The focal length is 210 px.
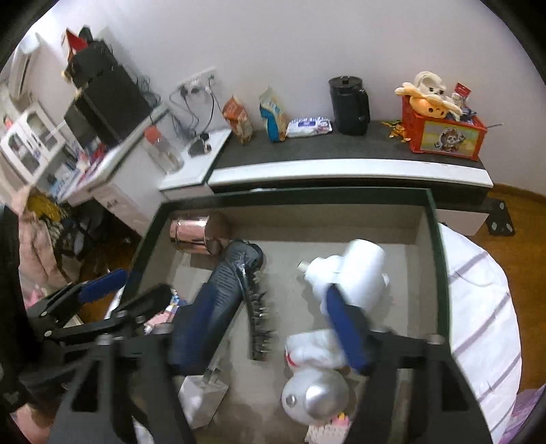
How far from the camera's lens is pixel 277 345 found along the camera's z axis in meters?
0.160

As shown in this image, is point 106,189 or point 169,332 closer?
point 169,332

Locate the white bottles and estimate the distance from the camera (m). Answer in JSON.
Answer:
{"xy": [354, 276], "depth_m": 0.120}

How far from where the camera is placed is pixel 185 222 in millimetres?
208

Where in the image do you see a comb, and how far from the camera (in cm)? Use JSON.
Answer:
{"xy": [259, 318], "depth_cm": 16.8}

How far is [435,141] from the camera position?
0.520 meters

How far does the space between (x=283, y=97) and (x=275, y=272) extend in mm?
871

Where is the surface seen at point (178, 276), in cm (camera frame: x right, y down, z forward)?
(-10.9, 5.0, 23.3)

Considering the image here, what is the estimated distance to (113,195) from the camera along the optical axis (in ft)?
2.514

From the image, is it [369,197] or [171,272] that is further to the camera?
[171,272]

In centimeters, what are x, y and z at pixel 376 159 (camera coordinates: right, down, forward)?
(37.8, -26.2, 63.4)

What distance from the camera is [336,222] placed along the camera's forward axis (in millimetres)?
186

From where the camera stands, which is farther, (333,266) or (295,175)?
(295,175)

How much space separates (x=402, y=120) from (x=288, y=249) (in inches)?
34.17

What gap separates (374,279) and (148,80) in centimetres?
127.7

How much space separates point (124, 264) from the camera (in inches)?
56.41

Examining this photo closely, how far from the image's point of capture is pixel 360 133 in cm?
71.4

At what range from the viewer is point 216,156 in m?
0.906

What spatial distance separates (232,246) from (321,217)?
93 millimetres
